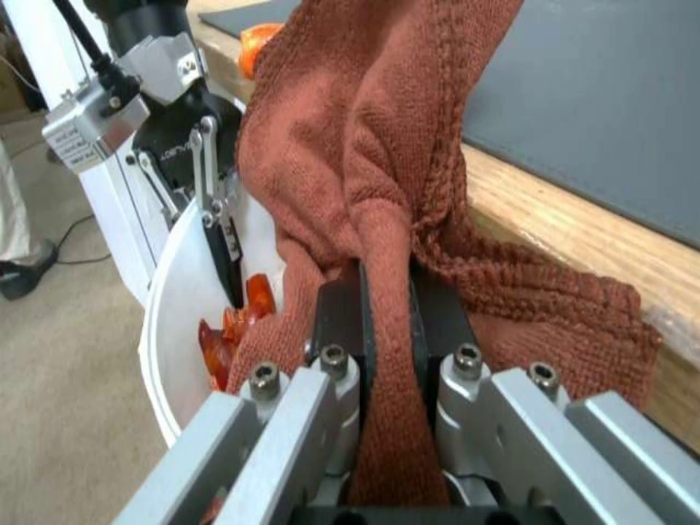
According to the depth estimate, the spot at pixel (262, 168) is fifteen centimetres from the camera.
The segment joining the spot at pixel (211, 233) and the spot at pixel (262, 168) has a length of fourteen centimetres.
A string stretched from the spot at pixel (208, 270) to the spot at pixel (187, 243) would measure three centimetres.
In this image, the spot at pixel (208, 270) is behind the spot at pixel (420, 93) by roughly fifteen centimetres.
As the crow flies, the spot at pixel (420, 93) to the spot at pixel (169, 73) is sixteen centimetres.
